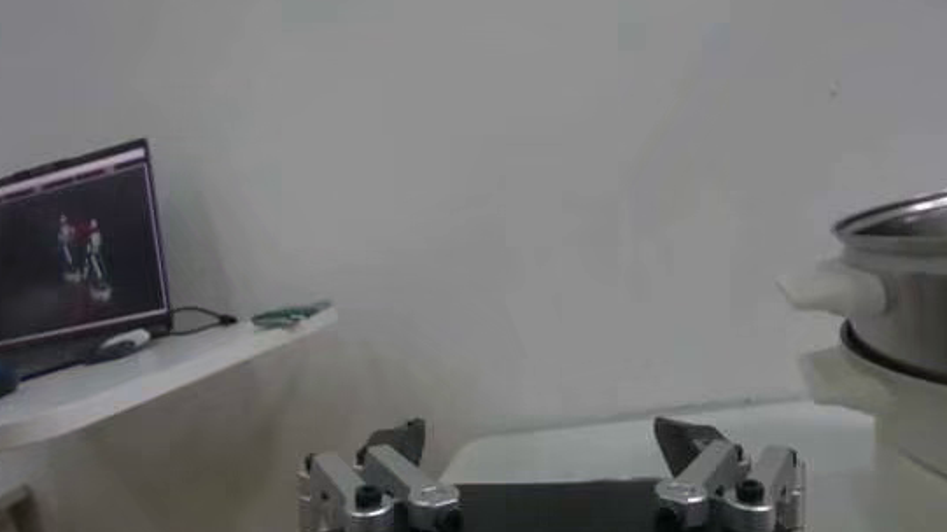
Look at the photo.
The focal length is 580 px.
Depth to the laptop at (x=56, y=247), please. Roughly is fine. 77 cm.
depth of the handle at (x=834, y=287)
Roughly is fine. 33 cm.
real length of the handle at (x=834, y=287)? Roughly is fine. 6 cm.
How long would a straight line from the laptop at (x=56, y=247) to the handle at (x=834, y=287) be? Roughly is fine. 92 cm.
